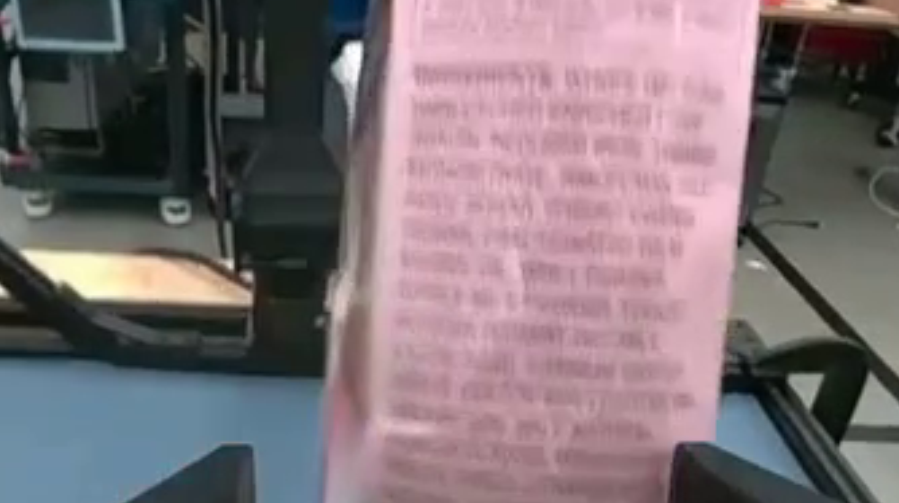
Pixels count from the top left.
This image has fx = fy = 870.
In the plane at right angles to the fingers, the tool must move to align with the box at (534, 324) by 0.4 inches to the right and 0.6 inches up.
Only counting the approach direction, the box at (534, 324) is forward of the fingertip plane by 0.5 inches.
